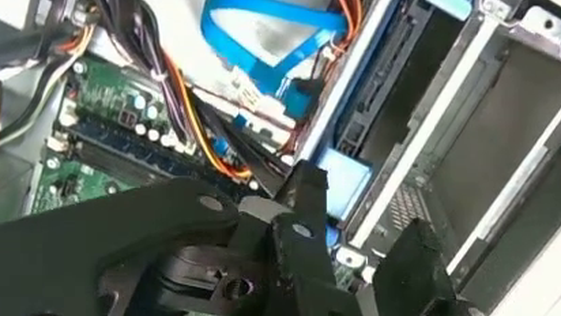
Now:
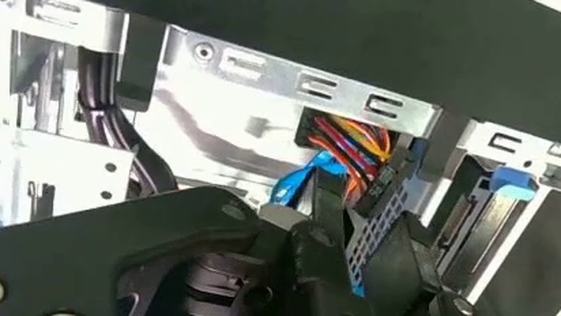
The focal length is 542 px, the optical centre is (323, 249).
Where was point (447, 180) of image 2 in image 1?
out of view
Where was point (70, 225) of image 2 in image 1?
on the gripper
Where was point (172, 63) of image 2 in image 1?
out of view
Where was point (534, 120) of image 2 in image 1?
out of view
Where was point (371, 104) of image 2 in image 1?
out of view
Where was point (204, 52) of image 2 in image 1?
out of view
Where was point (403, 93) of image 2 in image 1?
out of view
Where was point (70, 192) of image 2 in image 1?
out of view
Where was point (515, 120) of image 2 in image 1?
out of view
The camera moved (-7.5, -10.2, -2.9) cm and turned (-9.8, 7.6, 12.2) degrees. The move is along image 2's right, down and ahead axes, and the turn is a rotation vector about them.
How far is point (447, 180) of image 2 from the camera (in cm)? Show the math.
Same point in image 1: out of view, so can't triangulate
Depth by eye ≈ 21.3 cm
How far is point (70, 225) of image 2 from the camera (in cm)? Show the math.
Same point in image 1: it moves with the camera, so can't triangulate
Depth by eye ≈ 8.7 cm
